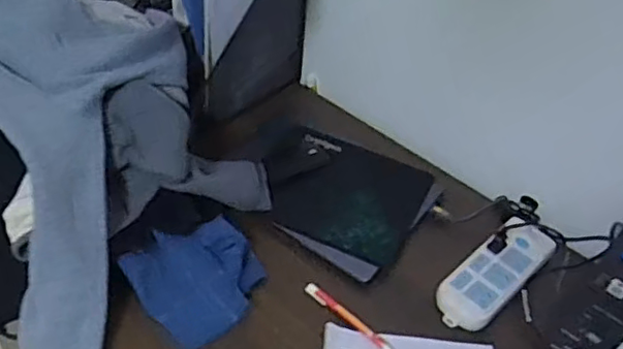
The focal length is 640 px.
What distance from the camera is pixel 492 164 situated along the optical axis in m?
1.017

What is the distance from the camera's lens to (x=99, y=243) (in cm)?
75.7

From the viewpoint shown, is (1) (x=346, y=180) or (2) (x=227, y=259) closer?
(2) (x=227, y=259)

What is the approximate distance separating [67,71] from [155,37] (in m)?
0.151

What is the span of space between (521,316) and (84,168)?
0.580 metres

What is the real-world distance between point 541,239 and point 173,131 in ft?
1.715

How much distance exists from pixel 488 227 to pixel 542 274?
0.345 feet

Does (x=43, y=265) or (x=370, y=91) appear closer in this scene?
(x=43, y=265)

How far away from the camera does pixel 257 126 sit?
1.034 m

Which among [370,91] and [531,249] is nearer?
[531,249]

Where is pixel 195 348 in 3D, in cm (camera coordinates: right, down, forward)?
(-13.9, 20.9, 76.5)

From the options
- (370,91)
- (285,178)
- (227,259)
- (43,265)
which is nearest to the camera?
(43,265)

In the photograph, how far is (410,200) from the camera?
92.9cm

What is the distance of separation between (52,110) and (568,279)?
0.695 meters

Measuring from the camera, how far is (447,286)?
2.743ft

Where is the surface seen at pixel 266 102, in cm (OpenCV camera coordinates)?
(-8.0, -12.5, 110.5)

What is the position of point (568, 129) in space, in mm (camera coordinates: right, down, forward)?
(348, -61, 866)

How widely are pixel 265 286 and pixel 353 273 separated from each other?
0.117 m

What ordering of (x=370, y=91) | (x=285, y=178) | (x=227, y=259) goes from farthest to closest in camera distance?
(x=370, y=91) → (x=285, y=178) → (x=227, y=259)

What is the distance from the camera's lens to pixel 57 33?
2.796 feet

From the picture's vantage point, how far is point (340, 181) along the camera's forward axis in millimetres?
928

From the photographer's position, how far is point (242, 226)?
865 millimetres

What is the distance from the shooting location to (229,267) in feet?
2.701
